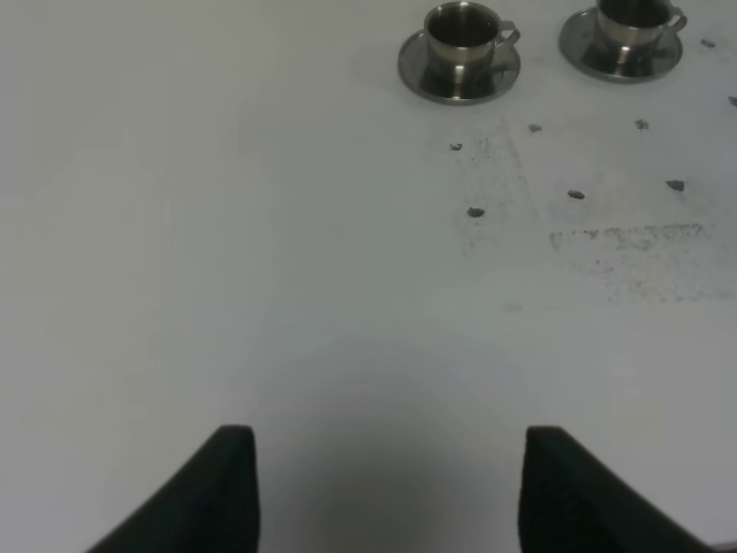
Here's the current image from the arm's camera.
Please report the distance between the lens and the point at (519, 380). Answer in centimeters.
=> 39.0
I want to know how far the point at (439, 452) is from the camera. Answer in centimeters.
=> 36.5
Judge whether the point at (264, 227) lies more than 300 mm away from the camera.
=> Yes.
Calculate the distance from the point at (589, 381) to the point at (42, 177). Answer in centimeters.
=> 38.5
